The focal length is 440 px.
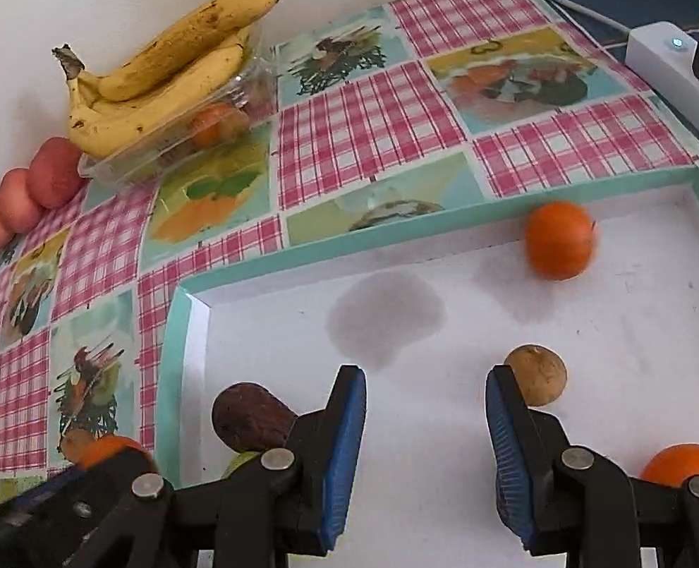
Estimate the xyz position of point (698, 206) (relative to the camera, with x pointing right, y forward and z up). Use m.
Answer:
(0.171, 0.161, 0.038)

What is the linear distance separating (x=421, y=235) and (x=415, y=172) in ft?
0.178

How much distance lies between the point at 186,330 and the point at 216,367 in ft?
0.088

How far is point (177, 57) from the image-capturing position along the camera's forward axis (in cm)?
29.6

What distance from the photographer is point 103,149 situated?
0.971ft

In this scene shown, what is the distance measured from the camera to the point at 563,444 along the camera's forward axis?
0.075 metres

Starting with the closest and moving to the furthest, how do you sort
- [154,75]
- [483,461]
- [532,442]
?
[532,442], [483,461], [154,75]

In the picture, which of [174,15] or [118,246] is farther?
[174,15]

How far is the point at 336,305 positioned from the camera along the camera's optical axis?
0.223m

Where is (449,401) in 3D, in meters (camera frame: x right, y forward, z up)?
(0.043, 0.181, -0.052)

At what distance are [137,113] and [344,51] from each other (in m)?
0.186

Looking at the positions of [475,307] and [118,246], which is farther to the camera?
[118,246]

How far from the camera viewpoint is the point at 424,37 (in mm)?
320

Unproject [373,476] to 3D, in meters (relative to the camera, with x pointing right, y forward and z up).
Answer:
(0.008, 0.177, -0.084)

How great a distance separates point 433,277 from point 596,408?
100 mm

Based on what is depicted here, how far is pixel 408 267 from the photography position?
0.219 metres

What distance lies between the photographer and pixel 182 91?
28.7cm

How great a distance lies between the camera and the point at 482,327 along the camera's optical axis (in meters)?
0.191

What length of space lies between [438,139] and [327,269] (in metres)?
0.103

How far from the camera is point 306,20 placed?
0.382 m

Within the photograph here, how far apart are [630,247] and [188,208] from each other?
0.288 meters

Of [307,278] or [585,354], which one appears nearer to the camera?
[585,354]

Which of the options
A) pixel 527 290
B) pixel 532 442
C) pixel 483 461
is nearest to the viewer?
pixel 532 442
